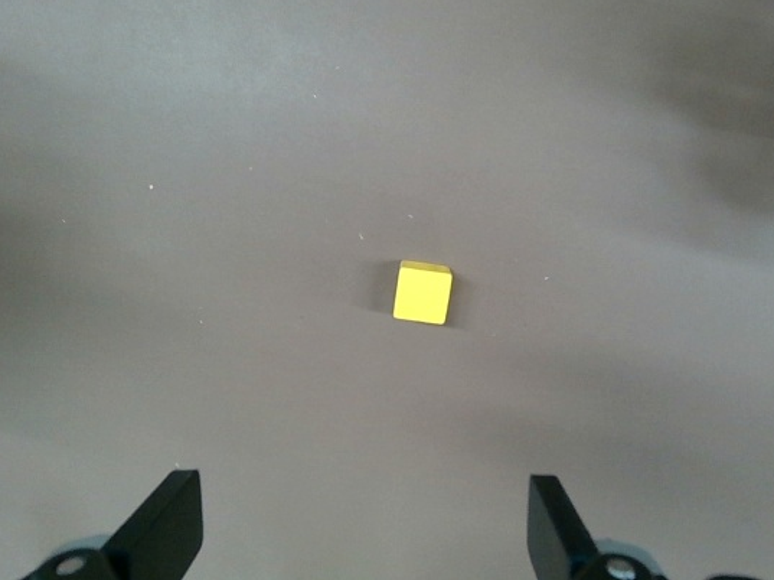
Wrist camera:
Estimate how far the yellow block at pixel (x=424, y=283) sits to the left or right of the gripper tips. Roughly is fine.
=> Right 3 cm
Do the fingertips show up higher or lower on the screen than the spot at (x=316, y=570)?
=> Higher
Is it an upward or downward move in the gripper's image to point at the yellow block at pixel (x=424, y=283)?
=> Up
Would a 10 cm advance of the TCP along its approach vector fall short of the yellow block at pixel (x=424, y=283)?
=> Yes
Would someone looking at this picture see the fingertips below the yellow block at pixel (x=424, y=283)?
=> Yes
